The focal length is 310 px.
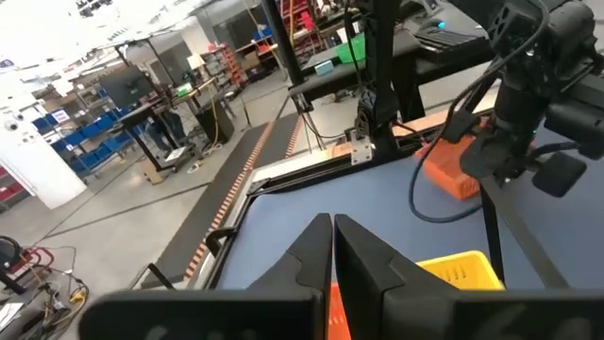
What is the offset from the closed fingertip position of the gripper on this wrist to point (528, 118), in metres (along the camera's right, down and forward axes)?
(0.264, -0.086, 0.261)

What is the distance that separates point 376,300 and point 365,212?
533mm

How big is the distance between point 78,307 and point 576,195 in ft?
8.985

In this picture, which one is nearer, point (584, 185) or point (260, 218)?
point (584, 185)

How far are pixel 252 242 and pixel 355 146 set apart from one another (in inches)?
13.11

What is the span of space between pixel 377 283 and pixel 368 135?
2.096ft

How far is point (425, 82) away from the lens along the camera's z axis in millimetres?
971

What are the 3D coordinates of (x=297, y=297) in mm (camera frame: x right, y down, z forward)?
(-1, 14, 35)

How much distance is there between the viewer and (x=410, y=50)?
0.932 metres

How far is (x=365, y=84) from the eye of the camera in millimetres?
609

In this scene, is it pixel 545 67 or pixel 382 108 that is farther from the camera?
pixel 382 108

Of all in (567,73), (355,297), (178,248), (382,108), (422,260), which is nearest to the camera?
(355,297)

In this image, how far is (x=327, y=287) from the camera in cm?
6.2

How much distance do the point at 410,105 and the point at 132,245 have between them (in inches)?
99.10

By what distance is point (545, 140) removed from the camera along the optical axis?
0.539 m

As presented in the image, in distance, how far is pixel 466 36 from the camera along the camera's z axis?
0.916 meters

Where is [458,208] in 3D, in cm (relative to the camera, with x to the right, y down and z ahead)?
(24.9, 5.7, 49.3)

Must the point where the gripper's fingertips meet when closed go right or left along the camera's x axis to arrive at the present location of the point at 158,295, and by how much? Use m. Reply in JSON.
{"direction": "left", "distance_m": 0.027}

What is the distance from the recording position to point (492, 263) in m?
0.321

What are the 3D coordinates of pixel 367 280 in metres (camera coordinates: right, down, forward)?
(0.014, 0.023, 0.066)

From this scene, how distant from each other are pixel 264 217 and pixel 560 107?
0.566m

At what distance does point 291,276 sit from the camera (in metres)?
0.062

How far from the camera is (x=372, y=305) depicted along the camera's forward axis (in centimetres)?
6.4

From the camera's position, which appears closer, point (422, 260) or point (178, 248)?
point (422, 260)

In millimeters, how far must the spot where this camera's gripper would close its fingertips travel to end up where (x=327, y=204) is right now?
551

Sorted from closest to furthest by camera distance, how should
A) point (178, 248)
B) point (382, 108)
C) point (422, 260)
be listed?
point (422, 260), point (382, 108), point (178, 248)

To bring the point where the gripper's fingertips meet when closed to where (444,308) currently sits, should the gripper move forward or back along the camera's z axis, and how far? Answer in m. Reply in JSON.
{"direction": "back", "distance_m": 0.072}
